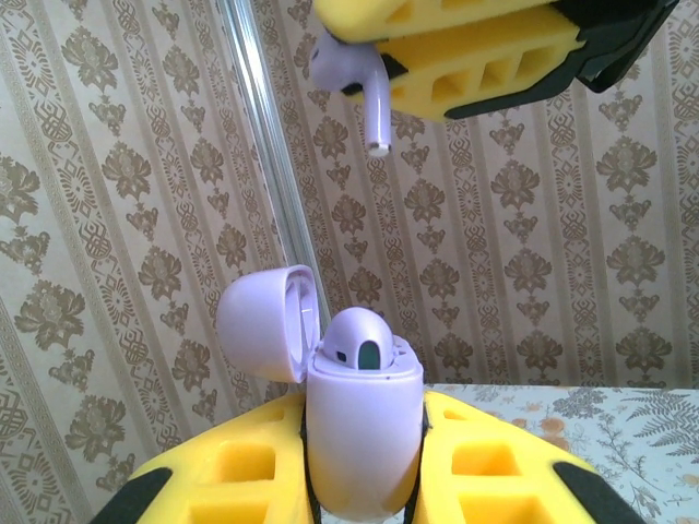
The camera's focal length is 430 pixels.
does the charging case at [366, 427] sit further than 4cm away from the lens yes
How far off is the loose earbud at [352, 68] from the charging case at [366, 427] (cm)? around 7.5cm
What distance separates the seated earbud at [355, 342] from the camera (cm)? around 6.9cm
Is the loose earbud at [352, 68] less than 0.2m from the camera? yes
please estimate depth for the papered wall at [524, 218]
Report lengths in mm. around 634mm
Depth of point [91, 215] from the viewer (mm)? around 490mm
